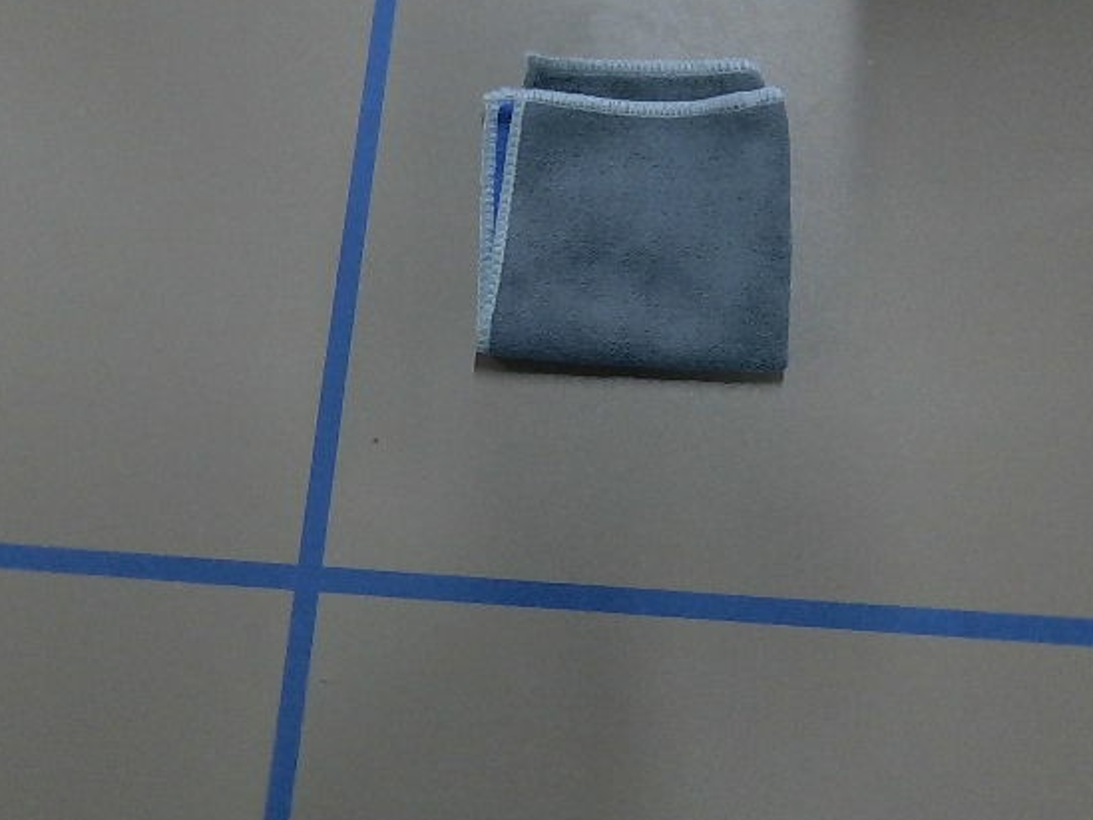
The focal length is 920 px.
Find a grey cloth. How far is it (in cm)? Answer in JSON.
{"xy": [638, 174], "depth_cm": 38.8}
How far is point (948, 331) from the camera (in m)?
0.37
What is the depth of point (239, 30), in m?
0.43
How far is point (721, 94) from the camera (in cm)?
39.2
